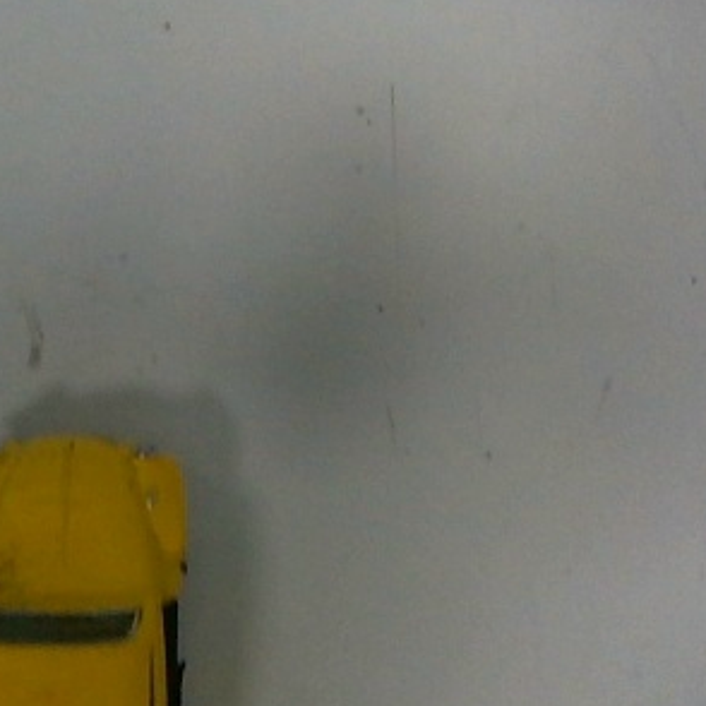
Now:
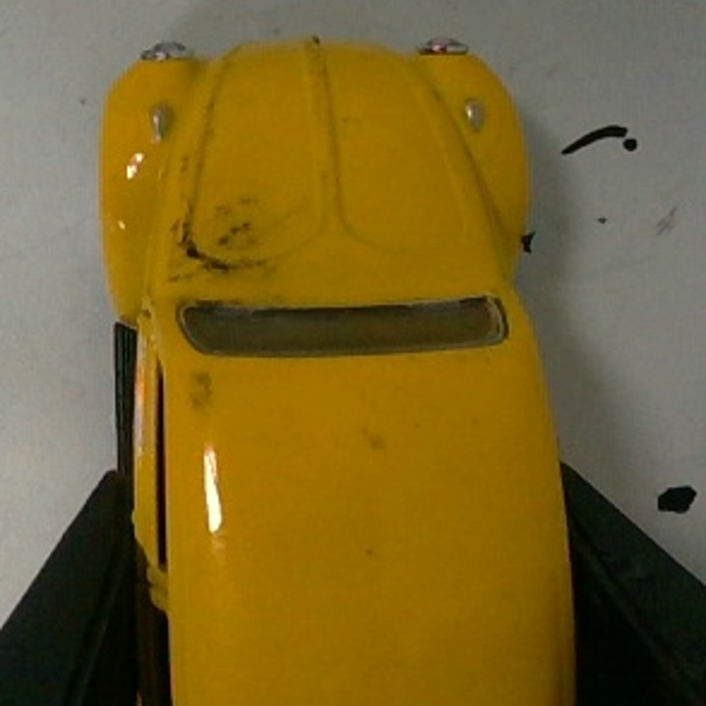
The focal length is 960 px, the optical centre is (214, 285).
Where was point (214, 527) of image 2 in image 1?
moved
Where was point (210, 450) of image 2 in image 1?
moved
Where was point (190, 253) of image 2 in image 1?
moved
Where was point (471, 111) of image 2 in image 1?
moved
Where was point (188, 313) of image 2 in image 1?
moved
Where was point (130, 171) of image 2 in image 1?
moved
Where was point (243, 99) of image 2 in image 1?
moved
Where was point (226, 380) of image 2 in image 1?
moved
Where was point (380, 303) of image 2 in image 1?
moved
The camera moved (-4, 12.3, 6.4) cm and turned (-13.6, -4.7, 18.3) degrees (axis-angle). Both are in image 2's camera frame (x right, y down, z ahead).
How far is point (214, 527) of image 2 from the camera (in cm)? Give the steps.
Match in image 1: it moved, so can't triangulate
Depth ≈ 7.6 cm
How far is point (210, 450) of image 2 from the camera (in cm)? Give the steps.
Match in image 1: it moved, so can't triangulate
Depth ≈ 7.8 cm
